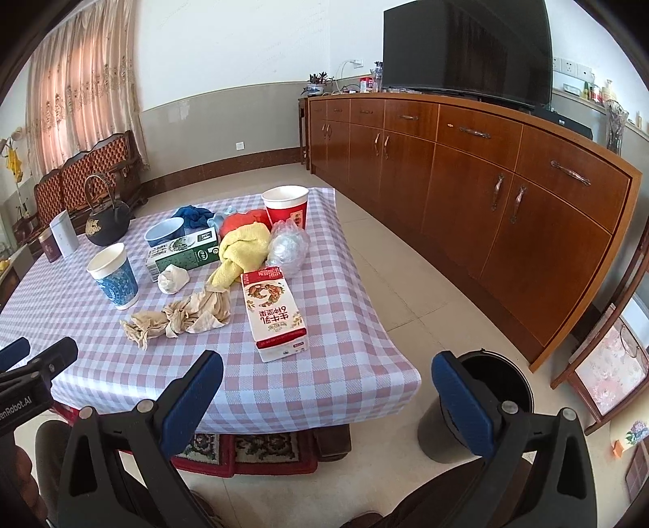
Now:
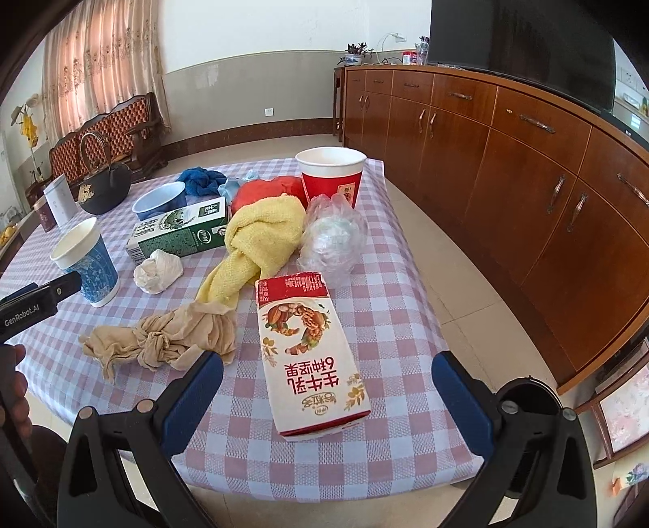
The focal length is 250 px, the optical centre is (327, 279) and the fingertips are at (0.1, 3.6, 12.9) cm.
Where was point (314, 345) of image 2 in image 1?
[275, 301]
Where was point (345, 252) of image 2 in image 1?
[294, 254]
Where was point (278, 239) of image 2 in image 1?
[253, 251]
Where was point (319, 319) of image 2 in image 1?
[278, 289]
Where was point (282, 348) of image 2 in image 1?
[257, 304]
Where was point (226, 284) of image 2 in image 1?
[222, 280]
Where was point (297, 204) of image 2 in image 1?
[264, 228]
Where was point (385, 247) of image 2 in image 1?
[326, 251]
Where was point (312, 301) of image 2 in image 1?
[274, 281]
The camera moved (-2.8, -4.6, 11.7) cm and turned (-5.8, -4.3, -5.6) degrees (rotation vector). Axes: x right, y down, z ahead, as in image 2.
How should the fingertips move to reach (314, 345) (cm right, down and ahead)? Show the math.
Same point in image 1: (275, 301)
Lens distortion: small
With the camera's turn undone = (275, 301) rotated by (5.8, 4.3, 5.6) degrees = (294, 271)
Shift in y = 271 - 345 = -74 px
Pixels from centre = 271 - 279 = -8 px
Depth = (focal length * move down - pixels from centre * move ahead) / shift = (250 * (-4.6) - (-8) * 11.7) / (-74) = (-1150 - (-93.6)) / (-74) = -1056.4 / (-74) = 14.3 cm
Right of the camera = (x - centre x) * depth / focal length = (314 - 327) * 14.3 / 250 = -0.7 cm
Down from the camera = (y - centre y) * depth / focal length = (345 - 279) * 14.3 / 250 = 3.8 cm
Offset = (right, down, depth) - fingertips = (-0.7, 3.8, 14.3) - (0.1, 3.6, 12.9) = (-0.8, 0.2, 1.4) cm
Would closing now pinch that exact spot? maybe
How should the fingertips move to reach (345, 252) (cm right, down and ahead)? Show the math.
Same point in image 1: (294, 254)
Lens distortion: small
With the camera's turn undone = (294, 254) rotated by (5.8, 4.3, 5.6) degrees = (316, 226)
Shift in x = 316 - 345 = -29 px
Pixels from centre = 316 - 327 = -11 px
Depth = (focal length * move right - pixels from centre * move ahead) / shift = (250 * (-2.8) - (-11) * 11.7) / (-29) = (-700 - (-128.7)) / (-29) = -571.3 / (-29) = 19.7 cm
Right of the camera = (x - centre x) * depth / focal length = (345 - 327) * 19.7 / 250 = 1.4 cm
Down from the camera = (y - centre y) * depth / focal length = (252 - 279) * 19.7 / 250 = -2.1 cm
Offset = (right, down, depth) - fingertips = (1.4, -2.1, 19.7) - (0.1, 3.6, 12.9) = (1.3, -5.7, 6.8) cm
Would closing now pinch that exact spot? no
